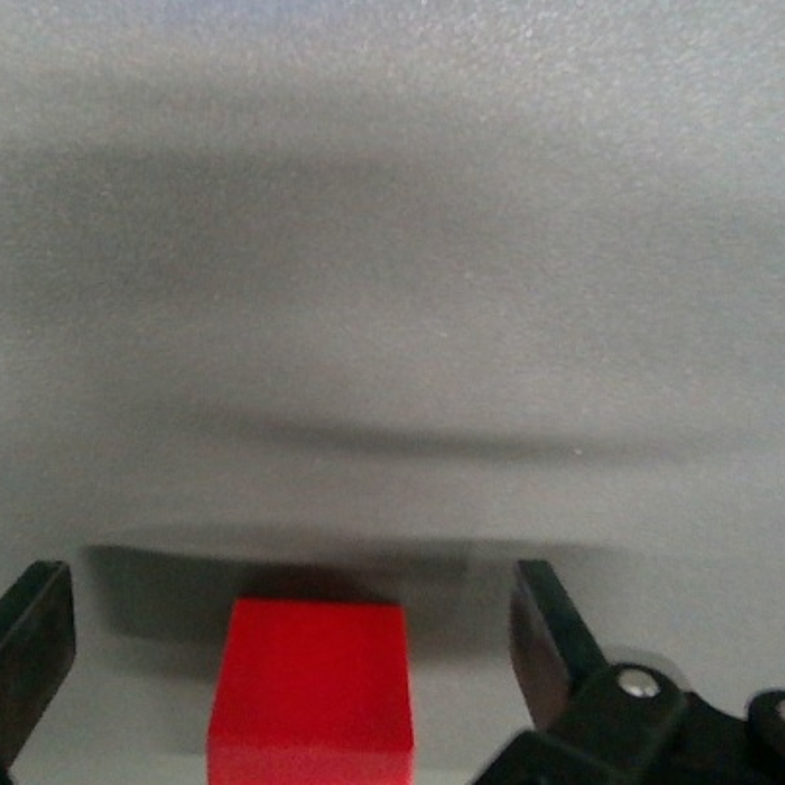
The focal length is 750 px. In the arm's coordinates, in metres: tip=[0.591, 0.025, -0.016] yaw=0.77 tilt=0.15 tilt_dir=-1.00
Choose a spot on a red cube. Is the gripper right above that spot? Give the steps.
Red cube: at (314, 693)
Spot straight below the gripper: (276, 596)
Offset right in the image: about 0.009 m
Offset up in the image: about 0.004 m
Image right, in the arm's axes = (cos(yaw), sin(yaw)) = (cos(0.77), sin(0.77)) = (0.718, 0.696)
Image up, in the arm's axes = (-sin(yaw), cos(yaw)) = (-0.696, 0.718)
Move = offset right * image right + offset up * image up = 0.009 * (0.718, 0.696) + 0.004 * (-0.696, 0.718) = (0.004, 0.009) m
New position = tip + move = (0.591, 0.025) + (0.004, 0.009) = (0.595, 0.034) m
Distance to move = sqrt(0.004^2 + 0.009^2) = 0.010 m
Lined up (within 0.02 m)? 0.010 < 0.02, so yes
